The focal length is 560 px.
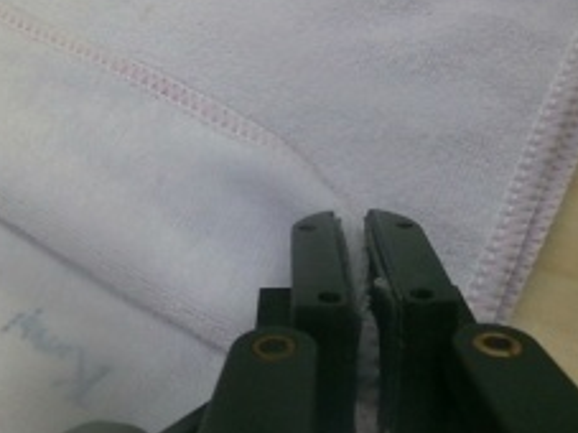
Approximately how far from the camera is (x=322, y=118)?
131mm

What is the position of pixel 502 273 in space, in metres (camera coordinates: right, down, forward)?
(0.037, 0.010, 0.094)

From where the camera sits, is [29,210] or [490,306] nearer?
[490,306]

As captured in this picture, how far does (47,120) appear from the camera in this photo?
14.5 cm

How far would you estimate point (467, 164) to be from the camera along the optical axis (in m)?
0.11

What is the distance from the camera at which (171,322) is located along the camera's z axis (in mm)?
103

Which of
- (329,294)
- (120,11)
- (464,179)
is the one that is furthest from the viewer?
(120,11)

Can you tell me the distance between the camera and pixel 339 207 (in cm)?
11.5

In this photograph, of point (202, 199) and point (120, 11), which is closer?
point (202, 199)

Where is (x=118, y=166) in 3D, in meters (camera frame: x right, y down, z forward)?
(-0.040, -0.012, 0.130)

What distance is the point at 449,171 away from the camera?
0.367 feet

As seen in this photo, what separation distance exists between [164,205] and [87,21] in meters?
0.08

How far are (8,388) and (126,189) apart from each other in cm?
4.7

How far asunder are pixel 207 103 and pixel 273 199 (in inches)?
1.51

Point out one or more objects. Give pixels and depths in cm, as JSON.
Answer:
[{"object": "cloth", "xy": [184, 85], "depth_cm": 14.6}]

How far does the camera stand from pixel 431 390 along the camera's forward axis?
0.07 m

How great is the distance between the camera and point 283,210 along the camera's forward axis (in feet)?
0.38

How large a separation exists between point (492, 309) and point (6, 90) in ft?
0.45
